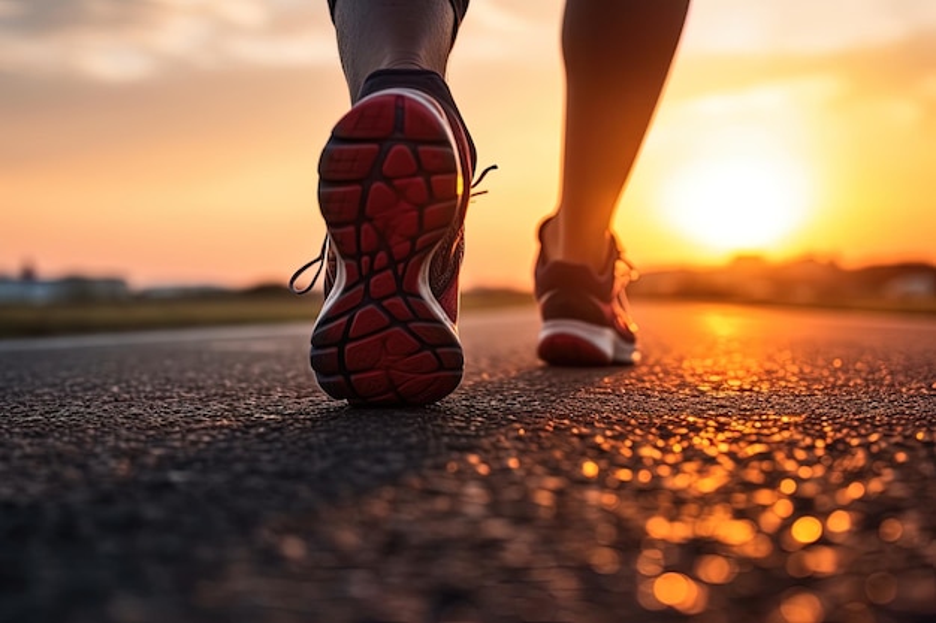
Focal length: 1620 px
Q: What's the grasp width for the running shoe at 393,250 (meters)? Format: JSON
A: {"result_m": 0.11}
